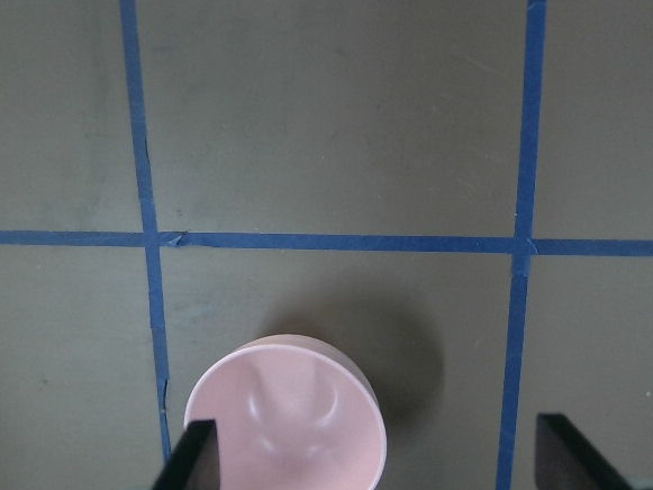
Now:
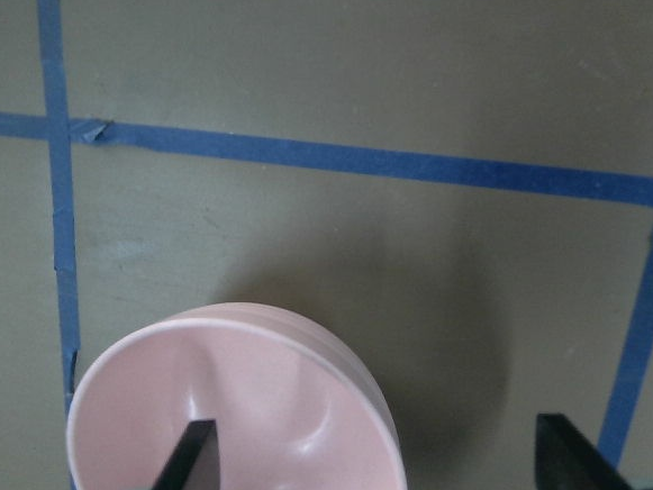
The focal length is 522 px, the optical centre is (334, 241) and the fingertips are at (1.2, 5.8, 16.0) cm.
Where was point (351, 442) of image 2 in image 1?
[352, 413]
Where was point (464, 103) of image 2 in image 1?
[396, 205]
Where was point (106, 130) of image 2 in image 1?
[183, 238]
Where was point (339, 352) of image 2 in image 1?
[340, 357]
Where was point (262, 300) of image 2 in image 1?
[289, 331]
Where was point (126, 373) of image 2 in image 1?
[214, 387]
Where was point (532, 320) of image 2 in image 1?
[452, 327]
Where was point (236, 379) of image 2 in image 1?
[277, 384]
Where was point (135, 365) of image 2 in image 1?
[219, 382]
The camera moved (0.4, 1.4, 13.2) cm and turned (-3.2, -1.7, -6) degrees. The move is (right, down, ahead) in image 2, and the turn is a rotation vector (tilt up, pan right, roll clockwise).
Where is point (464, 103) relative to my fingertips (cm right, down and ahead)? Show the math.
Match in image 1: (396, 205)
Lens distortion: small
With the camera's turn undone = (396, 205) rotated by (3.2, 1.7, 6) degrees = (417, 183)
Disparity in y = 183 - 103 = 80 px
Pixels from centre = 183 - 241 = -58 px
Depth = (focal length · move down - pixels from centre · move ahead) / disparity = (522 · 1.4 - (-58) · 13.2) / 80 = (730.8 - (-765.6)) / 80 = 1496.4 / 80 = 18.7 cm
Right of the camera = (x - centre x) · depth / focal length = (464 - 334) · 18.7 / 522 = 4.7 cm
Down from the camera = (y - centre y) · depth / focal length = (103 - 241) · 18.7 / 522 = -4.9 cm
Offset = (right, down, depth) - fingertips = (4.7, -4.9, 18.7) - (1.2, 5.8, 16.0) = (3.5, -10.7, 2.7) cm
Between the fingers? no
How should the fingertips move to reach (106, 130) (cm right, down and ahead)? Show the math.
Match in image 1: (183, 238)
Lens distortion: small
With the camera's turn undone = (183, 238) rotated by (3.2, 1.7, 6) degrees = (202, 194)
Disparity in x = 202 - 106 = 96 px
Pixels from centre = 202 - 334 = -132 px
Depth = (focal length · move right - pixels from centre · move ahead) / disparity = (522 · 0.4 - (-132) · 13.2) / 96 = (208.8 - (-1742.4)) / 96 = 1951.2 / 96 = 20.3 cm
Right of the camera = (x - centre x) · depth / focal length = (106 - 334) · 20.3 / 522 = -8.9 cm
Down from the camera = (y - centre y) · depth / focal length = (130 - 241) · 20.3 / 522 = -4.3 cm
Offset = (right, down, depth) - fingertips = (-8.9, -4.3, 20.3) - (1.2, 5.8, 16.0) = (-10.1, -10.1, 4.3) cm
Between the fingers? no
